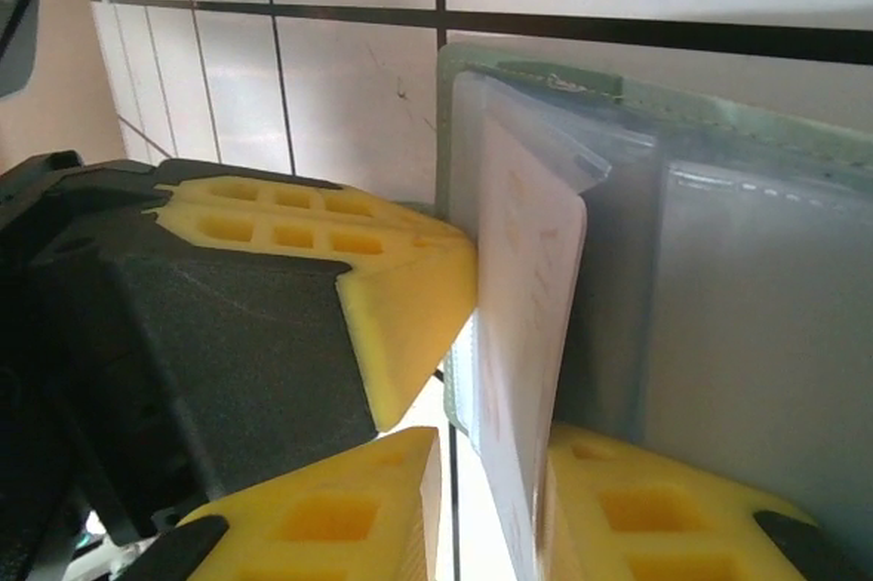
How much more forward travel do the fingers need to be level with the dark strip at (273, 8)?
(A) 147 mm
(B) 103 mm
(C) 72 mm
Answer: A
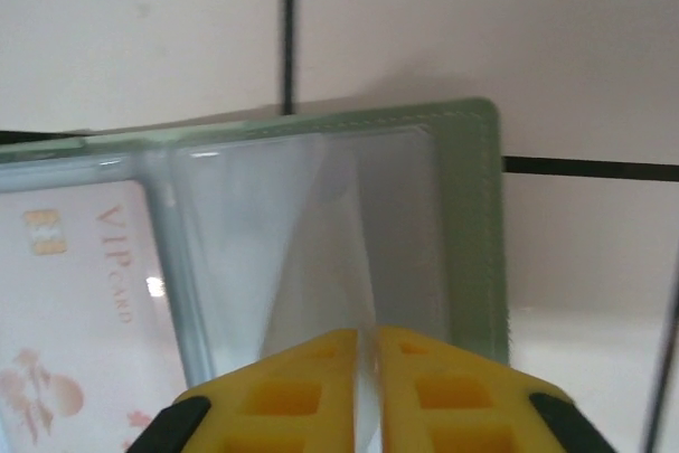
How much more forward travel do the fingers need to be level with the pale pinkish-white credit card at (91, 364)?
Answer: 16 mm
